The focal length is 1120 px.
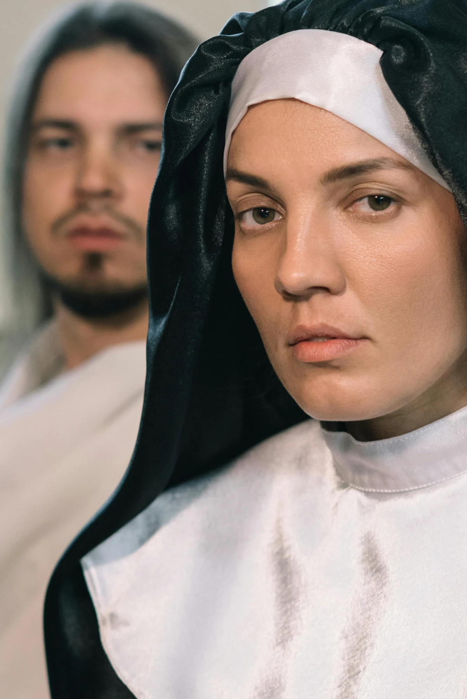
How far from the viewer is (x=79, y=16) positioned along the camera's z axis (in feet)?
8.43

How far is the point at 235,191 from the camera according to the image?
56.9 inches

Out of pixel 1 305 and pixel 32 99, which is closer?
pixel 32 99

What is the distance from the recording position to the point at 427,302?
136 cm

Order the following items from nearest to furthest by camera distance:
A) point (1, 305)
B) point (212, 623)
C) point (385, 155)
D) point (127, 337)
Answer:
point (385, 155)
point (212, 623)
point (127, 337)
point (1, 305)

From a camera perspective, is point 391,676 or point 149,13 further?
point 149,13

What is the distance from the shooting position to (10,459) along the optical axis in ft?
8.06

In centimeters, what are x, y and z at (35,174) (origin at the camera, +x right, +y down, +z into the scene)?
(-45, -40, 254)

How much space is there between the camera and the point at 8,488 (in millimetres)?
2432

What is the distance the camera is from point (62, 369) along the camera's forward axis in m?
2.74

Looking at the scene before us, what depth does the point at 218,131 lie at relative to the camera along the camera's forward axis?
59.1 inches

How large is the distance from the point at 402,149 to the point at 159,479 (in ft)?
1.95

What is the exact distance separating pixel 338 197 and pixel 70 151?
1.30 m

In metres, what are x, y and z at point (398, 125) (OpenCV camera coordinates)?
(0.20, -0.27, 1.34)

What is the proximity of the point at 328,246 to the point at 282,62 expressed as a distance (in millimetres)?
253

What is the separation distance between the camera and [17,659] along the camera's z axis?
2.13 m

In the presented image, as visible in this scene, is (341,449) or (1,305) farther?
(1,305)

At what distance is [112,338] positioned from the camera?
2578 millimetres

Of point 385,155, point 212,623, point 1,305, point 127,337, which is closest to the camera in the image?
point 385,155

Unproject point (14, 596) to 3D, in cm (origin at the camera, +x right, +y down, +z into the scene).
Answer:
(-44, 49, 225)

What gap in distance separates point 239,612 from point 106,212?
1.13 metres

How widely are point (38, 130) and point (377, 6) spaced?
1.33 m

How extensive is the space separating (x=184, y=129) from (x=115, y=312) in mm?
1097
